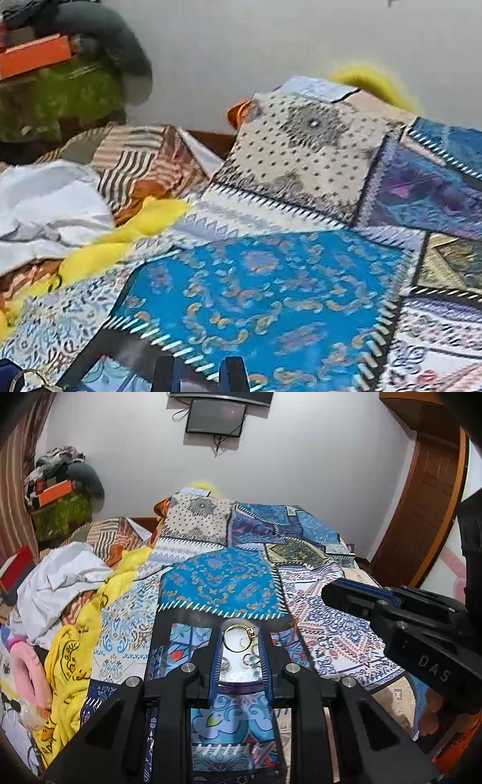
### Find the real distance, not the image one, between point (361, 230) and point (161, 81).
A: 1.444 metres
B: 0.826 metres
A: 1.444 metres

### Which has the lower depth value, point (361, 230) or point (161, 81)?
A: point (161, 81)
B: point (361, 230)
B: point (361, 230)

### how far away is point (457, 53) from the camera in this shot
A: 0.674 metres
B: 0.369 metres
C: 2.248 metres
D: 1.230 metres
D: 1.230 metres

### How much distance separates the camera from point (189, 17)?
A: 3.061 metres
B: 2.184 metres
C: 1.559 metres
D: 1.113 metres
C: 1.559 metres

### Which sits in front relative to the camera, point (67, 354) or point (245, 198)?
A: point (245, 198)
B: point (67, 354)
B: point (67, 354)

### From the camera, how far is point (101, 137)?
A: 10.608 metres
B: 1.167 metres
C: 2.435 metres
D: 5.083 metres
B: 1.167 metres

